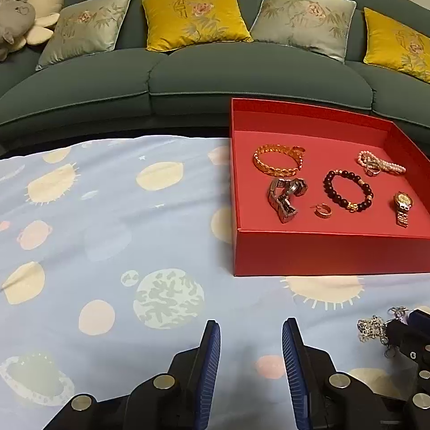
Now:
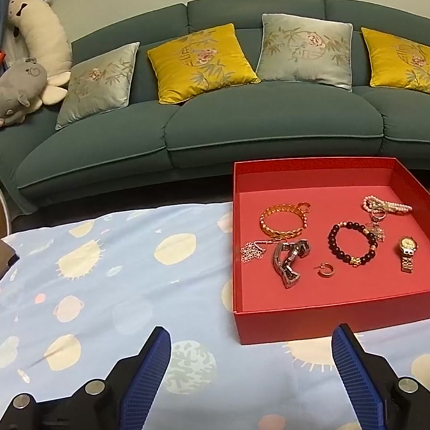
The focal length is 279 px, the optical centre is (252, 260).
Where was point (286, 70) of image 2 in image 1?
[281, 34]
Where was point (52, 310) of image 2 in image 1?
[15, 238]
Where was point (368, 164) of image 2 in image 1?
[365, 122]
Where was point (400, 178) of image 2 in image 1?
[396, 141]
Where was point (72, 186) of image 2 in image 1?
[46, 127]
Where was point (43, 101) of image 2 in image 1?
[27, 40]
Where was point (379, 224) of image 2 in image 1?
[373, 178]
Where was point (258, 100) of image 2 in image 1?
[250, 57]
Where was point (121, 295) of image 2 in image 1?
[96, 219]
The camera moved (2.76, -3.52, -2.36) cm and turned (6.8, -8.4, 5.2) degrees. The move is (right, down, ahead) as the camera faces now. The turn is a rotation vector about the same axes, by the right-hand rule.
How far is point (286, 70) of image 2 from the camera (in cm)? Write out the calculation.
Match in image 1: (281, 34)
Lens distortion: too large to triangulate
Depth by eye ≈ 97.2 cm
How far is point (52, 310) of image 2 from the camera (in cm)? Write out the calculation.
Match in image 1: (15, 238)
Lens distortion: too large to triangulate
Depth by eye ≈ 26.1 cm
